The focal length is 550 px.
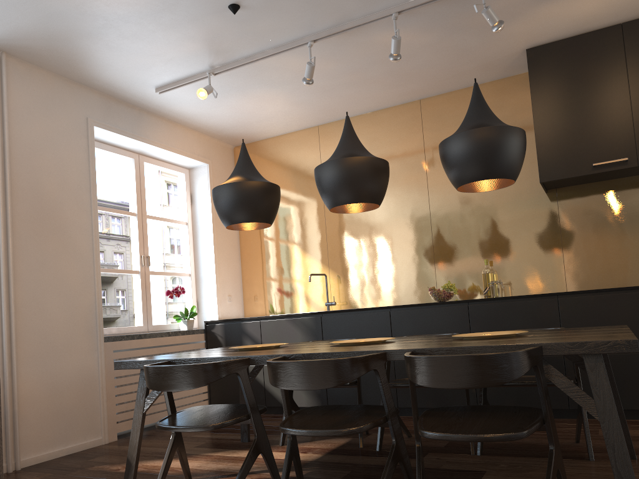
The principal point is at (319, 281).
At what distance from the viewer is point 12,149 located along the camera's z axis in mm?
3767

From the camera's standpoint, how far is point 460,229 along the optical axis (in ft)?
16.2

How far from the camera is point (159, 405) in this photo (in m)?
4.73

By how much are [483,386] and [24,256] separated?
10.6ft

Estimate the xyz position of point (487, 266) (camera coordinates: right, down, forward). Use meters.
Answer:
(1.43, -0.12, 4.69)

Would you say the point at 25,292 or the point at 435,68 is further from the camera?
the point at 435,68

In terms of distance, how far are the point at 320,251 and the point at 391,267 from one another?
780 millimetres

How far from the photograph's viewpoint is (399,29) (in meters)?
3.84

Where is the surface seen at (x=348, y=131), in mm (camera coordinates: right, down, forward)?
(158, -813, 2997)

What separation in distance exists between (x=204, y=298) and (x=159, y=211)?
17680mm

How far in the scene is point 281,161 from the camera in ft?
19.1

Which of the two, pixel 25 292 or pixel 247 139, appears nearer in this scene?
pixel 25 292

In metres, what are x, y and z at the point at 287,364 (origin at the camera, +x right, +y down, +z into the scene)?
(-0.13, 0.33, 2.18)

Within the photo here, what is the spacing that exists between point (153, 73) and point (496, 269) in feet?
10.6

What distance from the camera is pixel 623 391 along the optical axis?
3.69 m

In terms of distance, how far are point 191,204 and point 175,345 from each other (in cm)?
151

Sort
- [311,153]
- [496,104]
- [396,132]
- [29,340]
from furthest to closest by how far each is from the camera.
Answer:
1. [311,153]
2. [396,132]
3. [496,104]
4. [29,340]

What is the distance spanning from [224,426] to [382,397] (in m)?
0.74

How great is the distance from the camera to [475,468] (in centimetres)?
284

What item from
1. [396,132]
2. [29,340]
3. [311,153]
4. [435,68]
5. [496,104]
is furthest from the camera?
[311,153]

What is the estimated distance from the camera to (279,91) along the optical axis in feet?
15.5

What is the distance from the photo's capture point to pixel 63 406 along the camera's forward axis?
392cm

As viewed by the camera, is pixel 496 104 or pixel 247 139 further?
pixel 247 139
